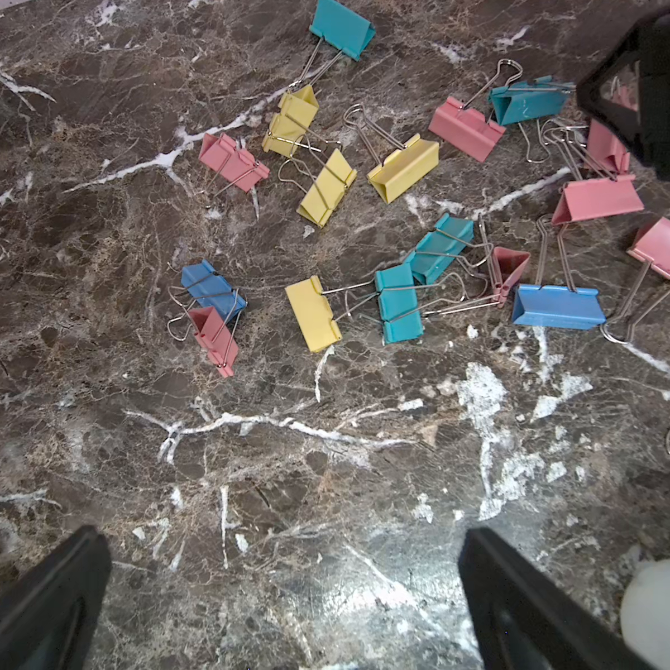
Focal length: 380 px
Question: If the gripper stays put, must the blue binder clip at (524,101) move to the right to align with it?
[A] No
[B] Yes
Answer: [A]

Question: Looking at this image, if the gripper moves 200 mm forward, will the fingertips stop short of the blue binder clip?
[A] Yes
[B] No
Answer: [A]

